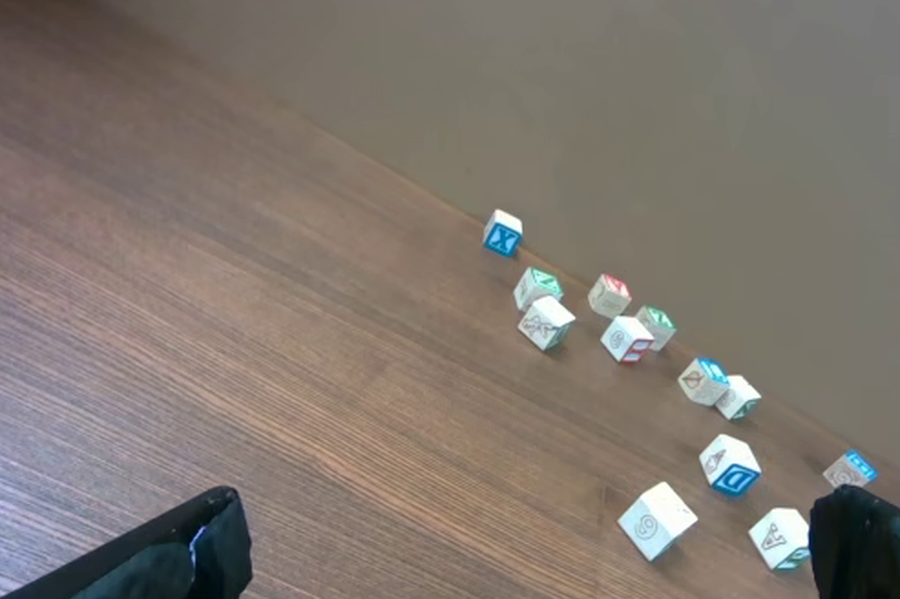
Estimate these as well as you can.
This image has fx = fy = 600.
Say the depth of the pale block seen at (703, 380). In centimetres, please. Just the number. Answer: 54.8
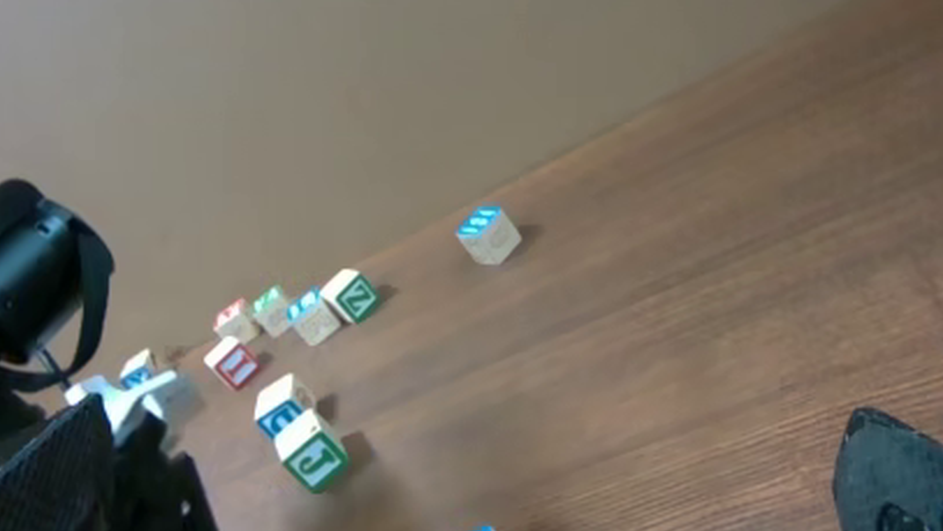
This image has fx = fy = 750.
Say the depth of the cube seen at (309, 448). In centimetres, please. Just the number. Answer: 43.8
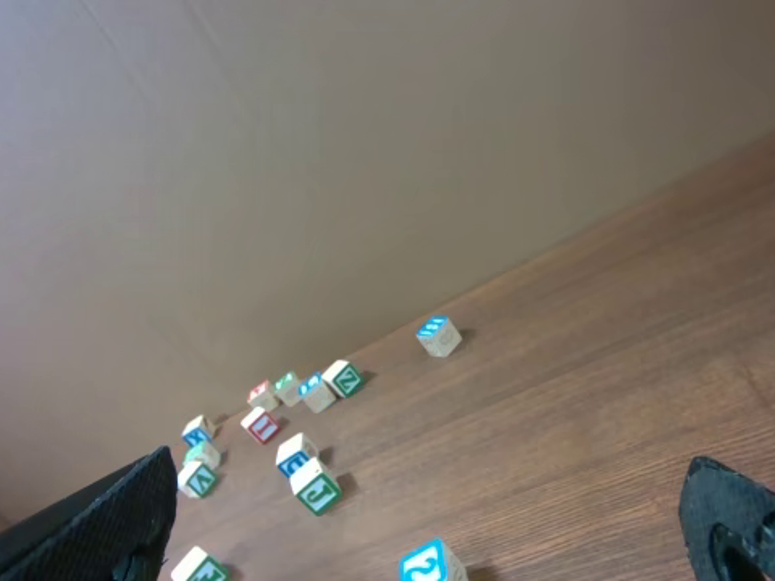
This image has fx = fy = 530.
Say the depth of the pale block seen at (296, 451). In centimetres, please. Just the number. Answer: 49.4
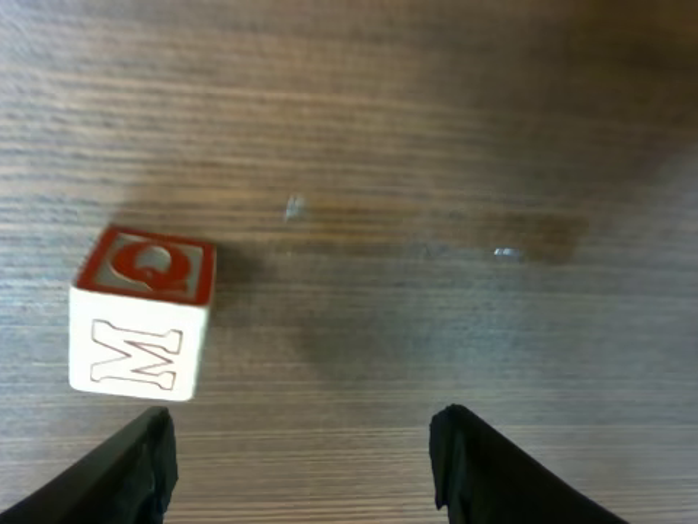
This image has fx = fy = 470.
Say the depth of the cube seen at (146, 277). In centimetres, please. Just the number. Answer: 10.9
